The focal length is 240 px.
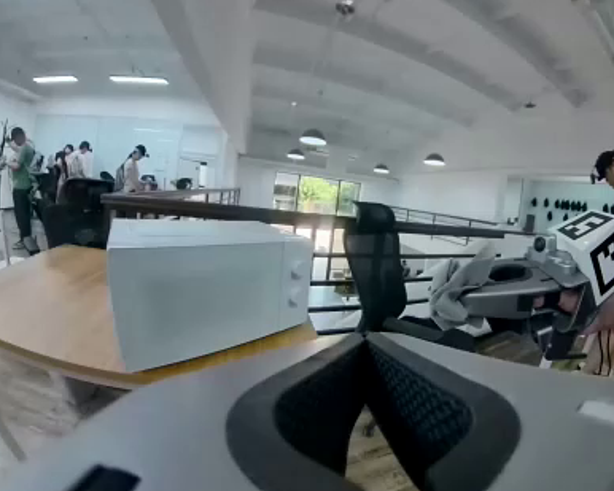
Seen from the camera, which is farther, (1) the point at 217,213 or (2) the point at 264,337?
(1) the point at 217,213

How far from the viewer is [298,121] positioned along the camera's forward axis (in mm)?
5706

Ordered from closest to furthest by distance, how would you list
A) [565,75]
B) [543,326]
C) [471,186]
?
[543,326], [565,75], [471,186]

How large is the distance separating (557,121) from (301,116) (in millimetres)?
6010

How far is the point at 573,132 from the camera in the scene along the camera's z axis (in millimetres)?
2544

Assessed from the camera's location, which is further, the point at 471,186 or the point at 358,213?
the point at 471,186

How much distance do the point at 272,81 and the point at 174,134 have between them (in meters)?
2.541

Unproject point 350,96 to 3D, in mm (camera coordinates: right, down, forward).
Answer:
(818, -3190, 4474)

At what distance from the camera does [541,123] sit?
10.064 feet

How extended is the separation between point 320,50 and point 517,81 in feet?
11.983

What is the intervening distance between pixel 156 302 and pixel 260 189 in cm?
563.1

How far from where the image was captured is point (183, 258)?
45.2cm

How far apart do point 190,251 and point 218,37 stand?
2560 millimetres

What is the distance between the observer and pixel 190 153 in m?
5.285

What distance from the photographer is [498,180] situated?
4115 millimetres

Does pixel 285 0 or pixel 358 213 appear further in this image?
pixel 285 0

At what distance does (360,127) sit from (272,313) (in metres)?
6.249

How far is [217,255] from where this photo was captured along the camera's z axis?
0.496 m

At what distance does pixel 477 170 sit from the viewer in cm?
443.1

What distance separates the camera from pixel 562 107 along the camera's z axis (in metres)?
2.556

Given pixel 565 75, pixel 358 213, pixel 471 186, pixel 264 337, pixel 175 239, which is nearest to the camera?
pixel 175 239

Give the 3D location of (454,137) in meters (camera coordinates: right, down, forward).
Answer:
(3.563, -2.665, 4.795)

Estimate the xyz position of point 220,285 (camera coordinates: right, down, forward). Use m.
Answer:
(-0.182, 0.084, 0.514)
